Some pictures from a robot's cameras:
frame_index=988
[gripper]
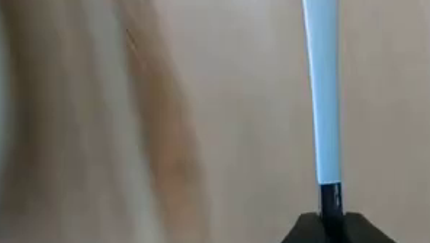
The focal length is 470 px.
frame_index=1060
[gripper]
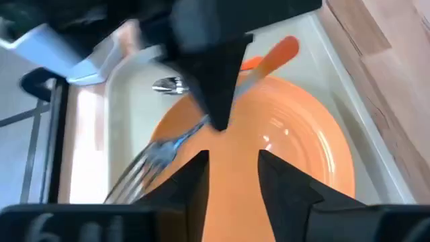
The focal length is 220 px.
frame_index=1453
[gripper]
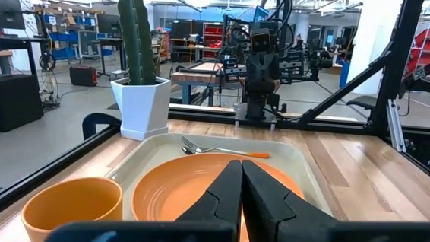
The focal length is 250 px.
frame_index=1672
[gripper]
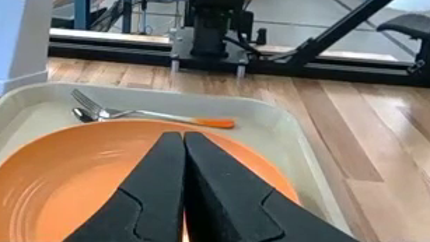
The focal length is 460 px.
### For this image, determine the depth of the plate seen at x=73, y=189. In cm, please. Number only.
40.2

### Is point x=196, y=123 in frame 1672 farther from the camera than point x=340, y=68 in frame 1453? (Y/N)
N

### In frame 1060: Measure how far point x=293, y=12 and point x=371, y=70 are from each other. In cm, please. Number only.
26.3

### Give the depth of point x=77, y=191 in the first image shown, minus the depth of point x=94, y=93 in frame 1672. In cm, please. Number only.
-42.8

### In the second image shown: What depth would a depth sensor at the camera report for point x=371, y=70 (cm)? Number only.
28.4

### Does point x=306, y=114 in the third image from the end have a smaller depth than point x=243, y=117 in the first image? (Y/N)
N

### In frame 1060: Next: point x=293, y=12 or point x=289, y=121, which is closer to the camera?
point x=293, y=12

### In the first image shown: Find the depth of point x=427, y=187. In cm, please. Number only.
13.4

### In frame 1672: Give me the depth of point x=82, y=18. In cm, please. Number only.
173.5

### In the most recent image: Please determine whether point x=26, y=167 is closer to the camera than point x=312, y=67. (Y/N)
Y

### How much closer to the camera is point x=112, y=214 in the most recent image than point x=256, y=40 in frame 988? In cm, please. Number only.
7.9

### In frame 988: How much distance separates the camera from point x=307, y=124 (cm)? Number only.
14.1

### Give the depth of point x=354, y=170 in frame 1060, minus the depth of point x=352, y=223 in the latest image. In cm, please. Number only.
-17.7

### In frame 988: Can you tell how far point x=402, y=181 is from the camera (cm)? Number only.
13.6

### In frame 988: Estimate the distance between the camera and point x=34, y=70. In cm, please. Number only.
15.4

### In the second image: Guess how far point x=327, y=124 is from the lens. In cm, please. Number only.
24.9

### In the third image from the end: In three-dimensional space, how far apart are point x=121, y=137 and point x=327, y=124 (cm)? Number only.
30.1

